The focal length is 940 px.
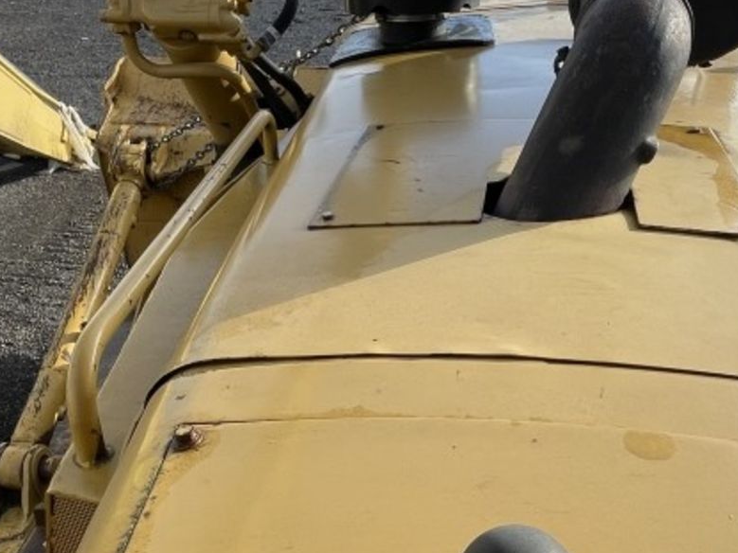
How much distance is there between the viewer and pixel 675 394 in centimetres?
157

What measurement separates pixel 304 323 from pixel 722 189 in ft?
3.59

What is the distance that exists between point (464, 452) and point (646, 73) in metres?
1.09

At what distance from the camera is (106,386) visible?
2.26 m

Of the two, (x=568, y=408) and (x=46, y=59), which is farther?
(x=46, y=59)

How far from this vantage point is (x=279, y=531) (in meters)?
1.38

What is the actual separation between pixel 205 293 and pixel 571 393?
1221mm

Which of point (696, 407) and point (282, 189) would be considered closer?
point (696, 407)

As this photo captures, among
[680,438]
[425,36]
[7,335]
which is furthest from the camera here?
[7,335]

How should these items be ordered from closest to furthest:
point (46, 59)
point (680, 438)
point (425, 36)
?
point (680, 438)
point (425, 36)
point (46, 59)

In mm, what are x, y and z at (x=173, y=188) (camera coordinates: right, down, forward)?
(-894, -396, 4328)

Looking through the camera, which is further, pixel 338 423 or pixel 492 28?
pixel 492 28

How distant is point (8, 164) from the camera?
351 inches

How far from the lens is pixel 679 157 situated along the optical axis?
7.92ft

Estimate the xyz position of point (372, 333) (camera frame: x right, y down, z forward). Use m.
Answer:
(0.01, 0.11, 1.80)

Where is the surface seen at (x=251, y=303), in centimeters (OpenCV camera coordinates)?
(-25, 6, 199)

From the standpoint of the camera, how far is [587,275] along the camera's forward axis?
1921 mm

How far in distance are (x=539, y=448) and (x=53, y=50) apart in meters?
13.1

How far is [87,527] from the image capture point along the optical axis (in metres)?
1.73

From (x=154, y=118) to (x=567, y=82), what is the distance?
3.39m

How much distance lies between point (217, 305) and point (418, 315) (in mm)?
468

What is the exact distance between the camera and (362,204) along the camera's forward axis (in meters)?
2.36

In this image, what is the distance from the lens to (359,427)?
1.56m
